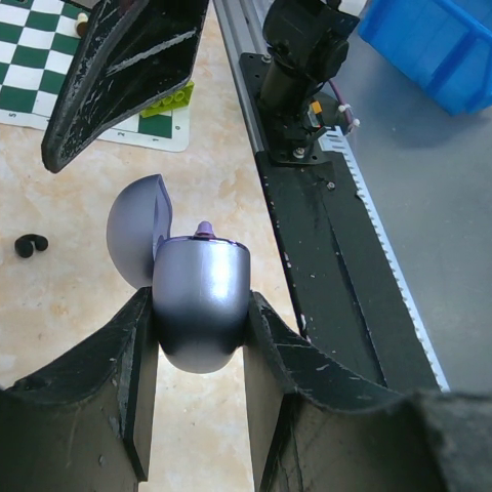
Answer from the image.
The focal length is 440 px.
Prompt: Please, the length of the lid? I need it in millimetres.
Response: 32 mm.

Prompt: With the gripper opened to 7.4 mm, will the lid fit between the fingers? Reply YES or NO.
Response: NO.

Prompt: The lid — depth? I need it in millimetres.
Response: 125 mm.

